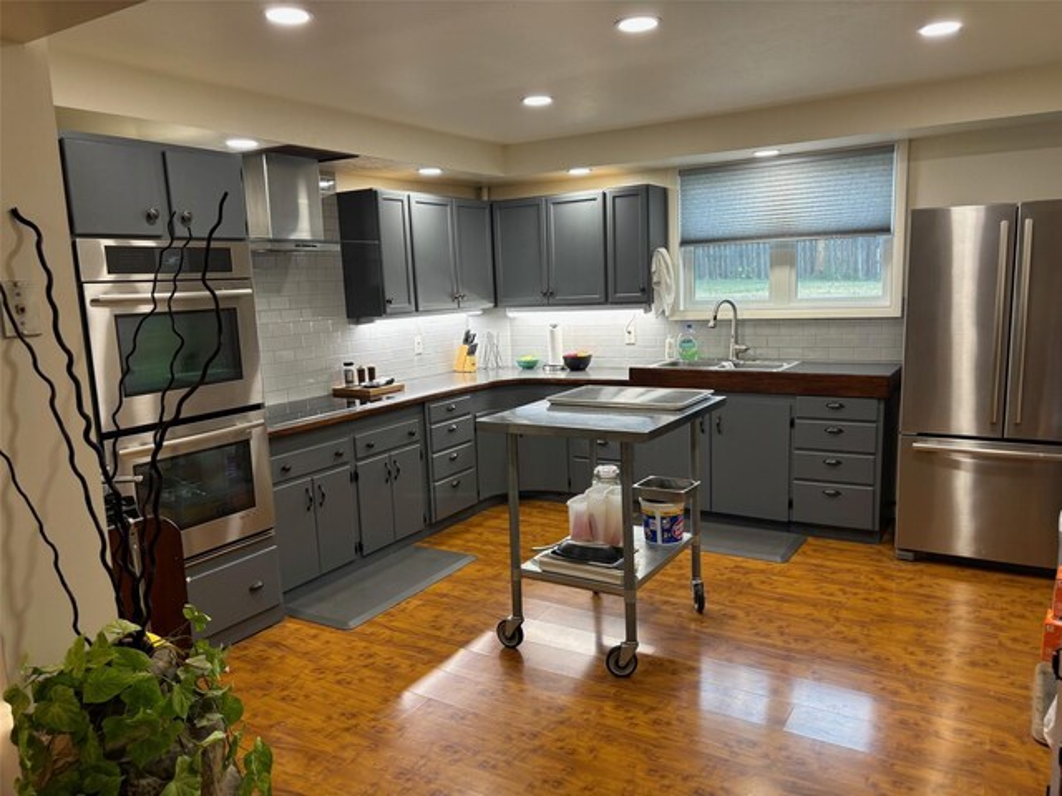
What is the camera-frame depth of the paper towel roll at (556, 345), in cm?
569.9
